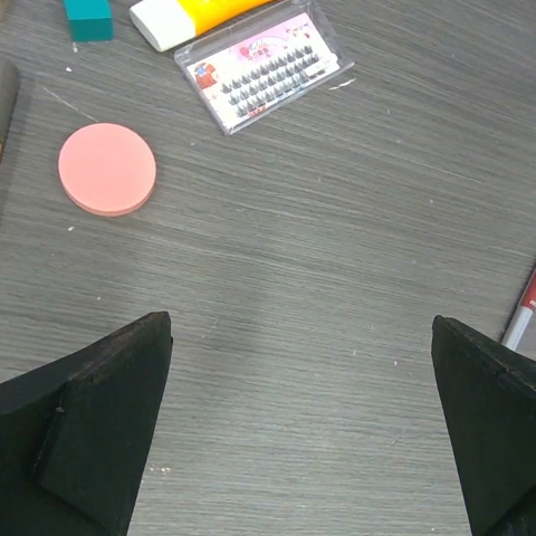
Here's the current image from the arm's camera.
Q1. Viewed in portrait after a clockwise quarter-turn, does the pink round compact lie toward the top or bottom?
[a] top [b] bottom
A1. a

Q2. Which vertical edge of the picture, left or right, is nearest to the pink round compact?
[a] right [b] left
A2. b

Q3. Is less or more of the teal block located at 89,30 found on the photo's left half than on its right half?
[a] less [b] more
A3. b

